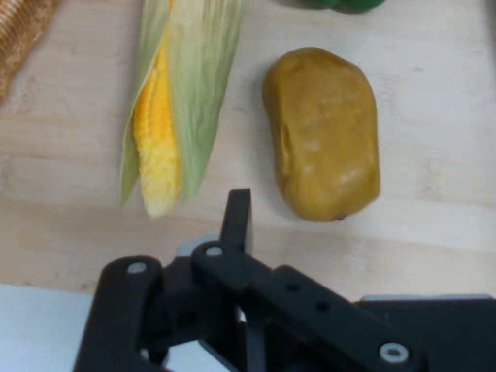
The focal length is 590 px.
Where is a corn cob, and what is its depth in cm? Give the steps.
Position in the image: (182, 41)
Edge pixels: (139, 52), (231, 65)
Span in pixels = √((231 − 139)² + (65 − 52)²) = 93 px
True span ≈ 4.8 cm
Depth = focal length × true span ÷ span in pixels = 590 × 4.8 ÷ 93 = 30.5 cm
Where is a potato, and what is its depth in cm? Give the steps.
Position in the image: (324, 132)
Edge pixels: (309, 47), (340, 219)
Span in pixels = √((340 − 309)² + (219 − 47)²) = 175 px
True span ≈ 9.1 cm
Depth = focal length × true span ÷ span in pixels = 590 × 9.1 ÷ 175 = 30.7 cm
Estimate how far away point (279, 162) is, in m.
0.291
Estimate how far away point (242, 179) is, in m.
0.326
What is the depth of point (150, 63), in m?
0.292
